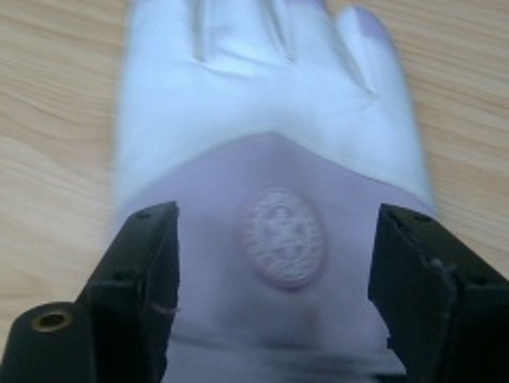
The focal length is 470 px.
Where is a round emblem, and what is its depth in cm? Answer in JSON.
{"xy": [281, 238], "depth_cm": 11.1}
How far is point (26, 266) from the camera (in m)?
0.166
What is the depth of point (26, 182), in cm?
18.1
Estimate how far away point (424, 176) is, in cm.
14.3
